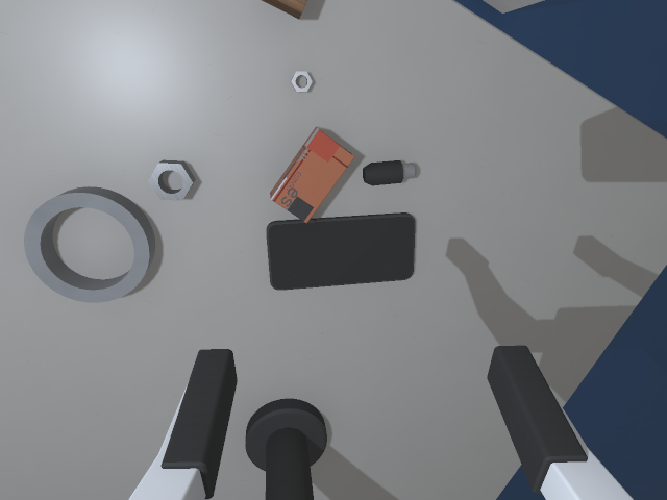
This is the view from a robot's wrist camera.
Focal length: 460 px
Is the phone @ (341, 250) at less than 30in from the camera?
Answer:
Yes.
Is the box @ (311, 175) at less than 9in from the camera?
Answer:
No.
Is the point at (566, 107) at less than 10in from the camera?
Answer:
No.
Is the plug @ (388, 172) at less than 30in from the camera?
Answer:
Yes.
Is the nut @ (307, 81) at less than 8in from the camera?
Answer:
No.
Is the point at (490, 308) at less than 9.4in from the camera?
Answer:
No.
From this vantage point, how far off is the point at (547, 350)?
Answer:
Roughly 20.9in.
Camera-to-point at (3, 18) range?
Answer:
Roughly 13.9in.
